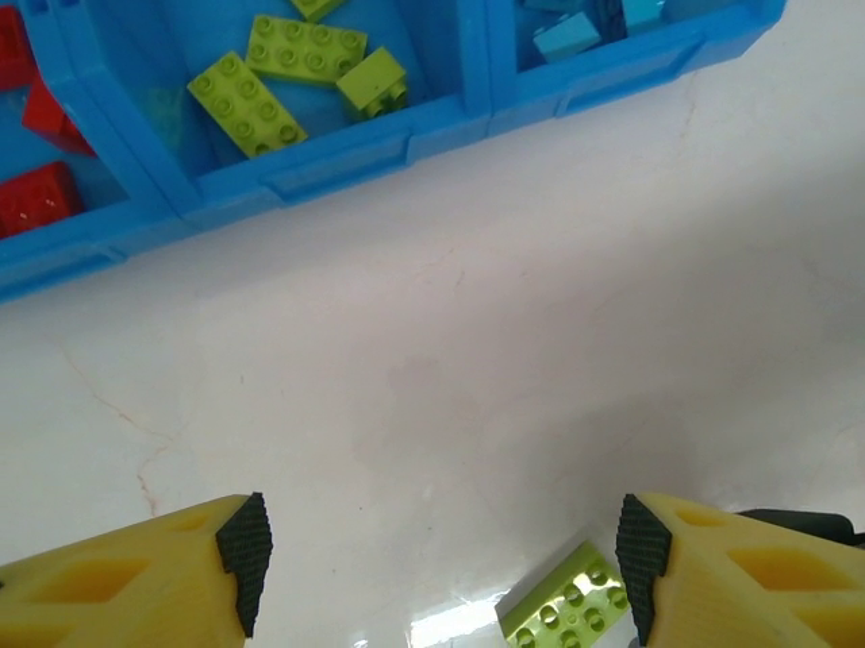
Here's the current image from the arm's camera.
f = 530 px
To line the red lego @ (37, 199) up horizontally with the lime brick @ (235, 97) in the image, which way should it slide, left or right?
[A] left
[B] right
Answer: B
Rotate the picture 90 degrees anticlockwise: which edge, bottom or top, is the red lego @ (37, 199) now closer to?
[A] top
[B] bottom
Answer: B
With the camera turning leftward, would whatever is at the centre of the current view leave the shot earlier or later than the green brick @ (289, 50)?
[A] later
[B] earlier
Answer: B
